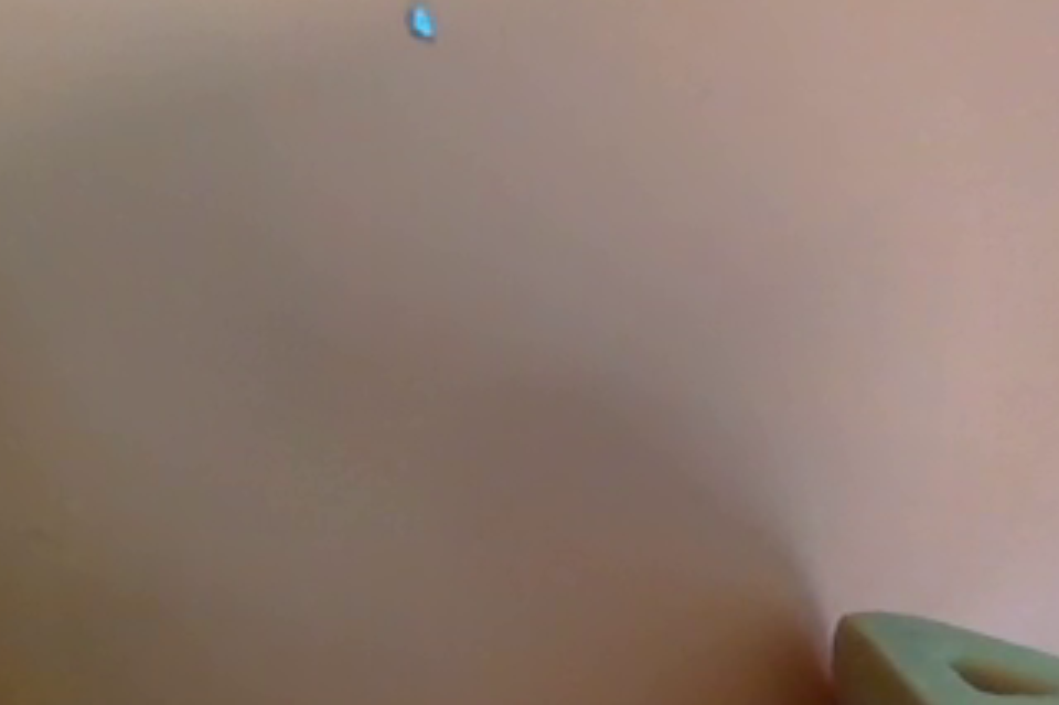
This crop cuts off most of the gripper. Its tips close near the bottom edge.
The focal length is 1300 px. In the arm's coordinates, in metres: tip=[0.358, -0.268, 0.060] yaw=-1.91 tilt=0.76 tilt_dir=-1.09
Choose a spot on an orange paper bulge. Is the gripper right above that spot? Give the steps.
Orange paper bulge: pixel (405, 259)
Where the gripper would land: (351, 676)
Gap right in the picture ≈ 0.007 m
Gap up in the picture ≈ 0.031 m
Picture right, in the arm's axes = (cos(yaw), sin(yaw)) = (cos(-1.91), sin(-1.91)) = (-0.333, -0.943)
Picture up, in the arm's axes = (-sin(yaw), cos(yaw)) = (0.943, -0.333)
Move = gap right * picture right + gap up * picture up = 0.007 * (-0.333, -0.943) + 0.031 * (0.943, -0.333) = (0.027, -0.017) m
Goal = tip + move = (0.358, -0.268) + (0.027, -0.017) = (0.385, -0.285) m
Length of the move = sqrt(0.027^2 + (-0.017)^2) = 0.032 m
Lined up (within 0.02 m)? 0.032 >= 0.02, so no
